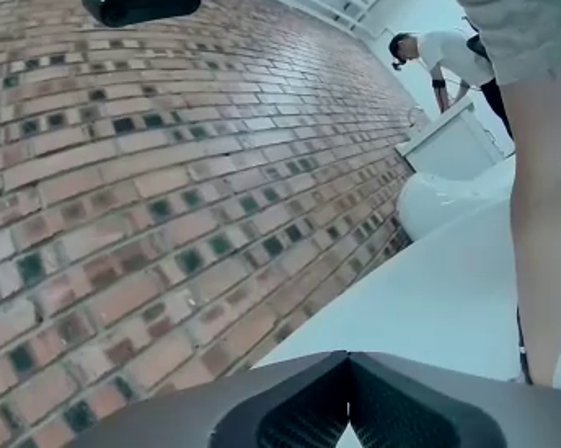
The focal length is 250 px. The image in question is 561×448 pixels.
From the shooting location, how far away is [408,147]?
4.102ft

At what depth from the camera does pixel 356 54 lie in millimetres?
1971

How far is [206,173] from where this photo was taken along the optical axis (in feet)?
1.917

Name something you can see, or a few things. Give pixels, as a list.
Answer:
- person (437, 61)
- brick wall (54, 162)

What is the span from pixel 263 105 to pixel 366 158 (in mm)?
510

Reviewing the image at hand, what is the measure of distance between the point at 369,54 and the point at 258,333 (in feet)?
9.932

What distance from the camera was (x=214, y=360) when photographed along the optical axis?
41.3 centimetres

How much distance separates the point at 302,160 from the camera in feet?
2.599

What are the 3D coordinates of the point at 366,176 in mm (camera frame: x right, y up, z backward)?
(350, 199, -961)

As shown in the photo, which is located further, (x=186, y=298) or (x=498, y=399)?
(x=186, y=298)

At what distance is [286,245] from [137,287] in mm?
335

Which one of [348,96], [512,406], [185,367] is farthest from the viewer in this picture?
[348,96]

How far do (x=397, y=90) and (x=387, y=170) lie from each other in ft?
5.595

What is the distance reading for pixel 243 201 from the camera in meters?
0.603

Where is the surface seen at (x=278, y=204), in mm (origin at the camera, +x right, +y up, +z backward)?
(-7, 52, -652)

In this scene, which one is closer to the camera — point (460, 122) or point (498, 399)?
point (498, 399)

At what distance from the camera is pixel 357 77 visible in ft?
5.232

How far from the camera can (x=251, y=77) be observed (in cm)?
86.7
